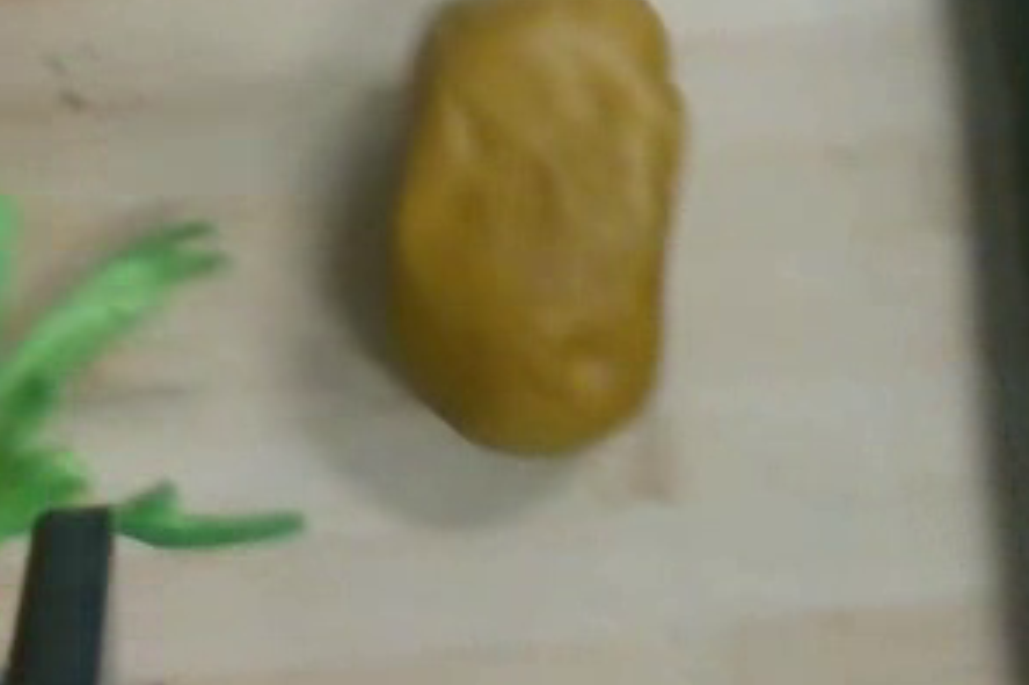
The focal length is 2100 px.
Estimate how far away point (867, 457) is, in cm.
41.4
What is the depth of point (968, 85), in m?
0.43
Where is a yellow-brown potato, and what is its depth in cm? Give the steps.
Position in the image: (547, 109)
Edges: (396, 199), (669, 228)
Apparent size = √((669 - 396)² + (228 - 199)²) = 275 px
Real size ≈ 5.0 cm
Depth = focal length · real size / apparent size = 2100 · 5.0 / 275 = 38.2 cm
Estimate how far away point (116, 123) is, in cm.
43.0
